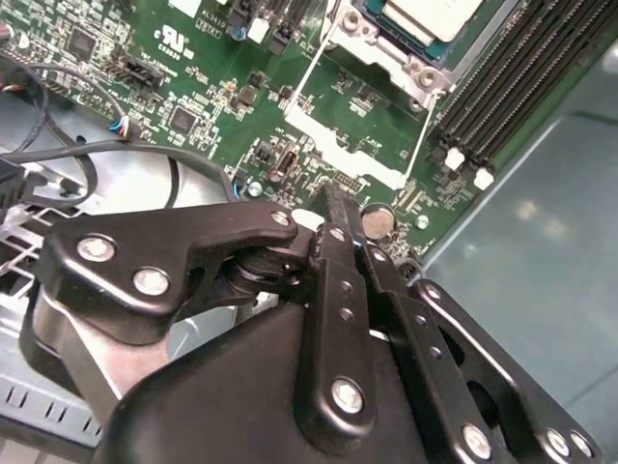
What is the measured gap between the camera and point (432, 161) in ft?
0.713

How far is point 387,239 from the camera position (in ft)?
0.785

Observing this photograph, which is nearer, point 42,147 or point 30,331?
point 30,331

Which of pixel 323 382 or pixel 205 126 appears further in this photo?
pixel 205 126

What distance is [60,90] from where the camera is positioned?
20.0cm

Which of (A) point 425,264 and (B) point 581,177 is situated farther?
(A) point 425,264

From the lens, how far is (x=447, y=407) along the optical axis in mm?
69

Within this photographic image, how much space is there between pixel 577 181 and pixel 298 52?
5.69 inches

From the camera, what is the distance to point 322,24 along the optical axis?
187 millimetres

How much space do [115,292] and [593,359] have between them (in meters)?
0.146

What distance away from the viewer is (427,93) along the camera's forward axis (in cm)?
19.5

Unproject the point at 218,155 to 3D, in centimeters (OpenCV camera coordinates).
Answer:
(-5.0, -4.2, 21.6)

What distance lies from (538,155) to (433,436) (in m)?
0.184

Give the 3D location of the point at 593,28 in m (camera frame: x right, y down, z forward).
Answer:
(0.140, -0.099, 0.186)

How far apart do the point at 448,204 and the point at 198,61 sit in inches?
6.36

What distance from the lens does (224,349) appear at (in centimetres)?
6.7

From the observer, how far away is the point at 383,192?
226mm
